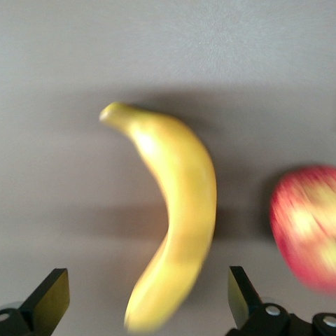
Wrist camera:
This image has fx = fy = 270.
Could you work out how far sideways the hand has to go to line up with the banana at x=179, y=188? Roughly is fine. Say it as you would aloud.
Right: two centimetres
Relative to the claw's center line in the wrist camera, how far up or down is the banana at x=179, y=188? Roughly is fine. Say it as you would aloud.
Up: five centimetres
Tell me how to nudge the arm so it's aiming right at the apple at x=332, y=231. Roughly is fine. Say it as you would aloud.
Right: ten centimetres / up: three centimetres
The apple at x=332, y=231 is how far from the camera? Roughly is fine. Say it as you would aloud.
Fifteen centimetres
